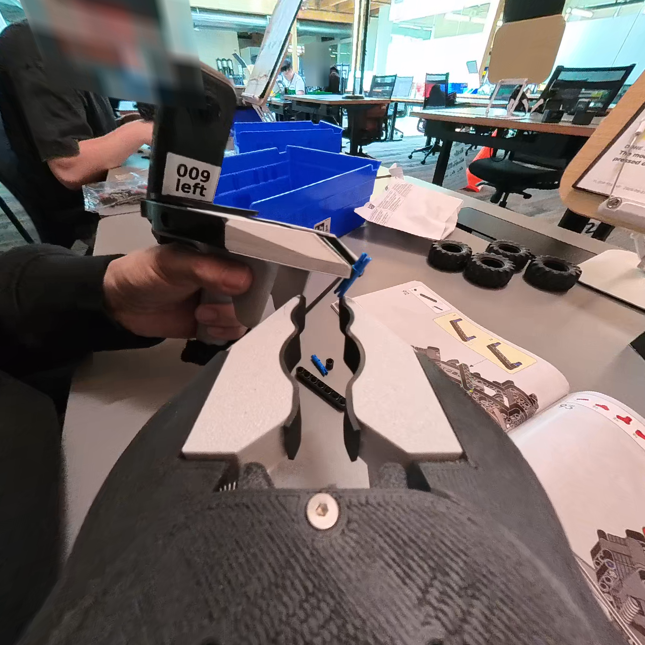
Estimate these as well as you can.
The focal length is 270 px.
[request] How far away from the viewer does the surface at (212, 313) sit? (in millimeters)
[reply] The photo places the surface at (212, 313) at a depth of 184 millimetres.
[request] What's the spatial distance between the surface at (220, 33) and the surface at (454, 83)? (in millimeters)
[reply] Going straight from the surface at (220, 33) to the surface at (454, 83) covers 4210 millimetres.
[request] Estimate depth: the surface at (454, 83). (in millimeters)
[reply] Relative to the camera, the surface at (454, 83) sits at a depth of 4727 millimetres.
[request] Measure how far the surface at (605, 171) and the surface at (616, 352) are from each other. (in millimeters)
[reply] The estimated distance from the surface at (616, 352) to the surface at (605, 171) is 205 millimetres.
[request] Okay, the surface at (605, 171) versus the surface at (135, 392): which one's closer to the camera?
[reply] Comparing how far the surface at (605, 171) and the surface at (135, 392) are from the camera, the nearer is the surface at (135, 392).
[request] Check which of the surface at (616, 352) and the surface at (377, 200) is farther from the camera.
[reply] Looking at the surface at (616, 352) and the surface at (377, 200), the one further back is the surface at (377, 200).
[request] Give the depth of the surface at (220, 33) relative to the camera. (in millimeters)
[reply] Measured from the camera, the surface at (220, 33) is 4780 millimetres away.
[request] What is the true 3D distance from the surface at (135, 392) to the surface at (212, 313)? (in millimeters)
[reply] The real-world distance between the surface at (135, 392) and the surface at (212, 313) is approximately 113 millimetres.
